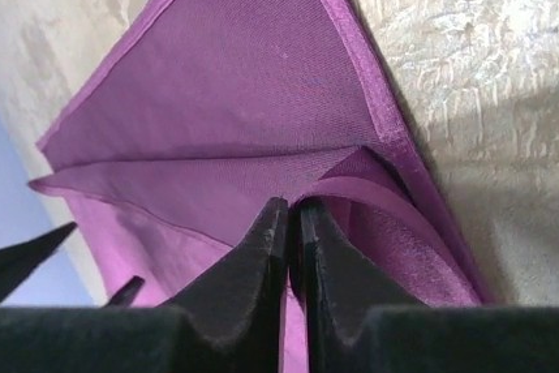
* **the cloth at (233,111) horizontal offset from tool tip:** Left by 2.2 cm
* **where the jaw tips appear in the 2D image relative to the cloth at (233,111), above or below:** Below
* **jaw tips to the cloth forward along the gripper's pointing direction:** 5.4 cm
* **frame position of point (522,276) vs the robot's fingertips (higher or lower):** Lower
